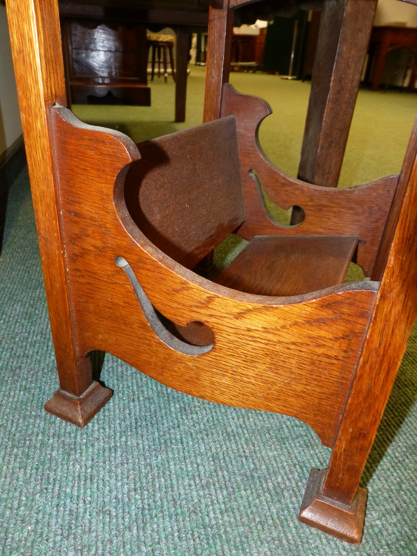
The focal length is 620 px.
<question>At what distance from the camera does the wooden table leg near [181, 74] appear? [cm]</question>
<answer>359 centimeters</answer>
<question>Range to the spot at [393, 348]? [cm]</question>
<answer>127 centimeters</answer>
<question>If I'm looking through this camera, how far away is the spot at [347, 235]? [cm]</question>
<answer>179 centimeters</answer>
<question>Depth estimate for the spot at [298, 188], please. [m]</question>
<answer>1.80 meters</answer>
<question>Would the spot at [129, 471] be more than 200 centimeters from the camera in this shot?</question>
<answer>Nope</answer>
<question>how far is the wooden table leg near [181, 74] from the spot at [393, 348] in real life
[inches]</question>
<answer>107 inches</answer>
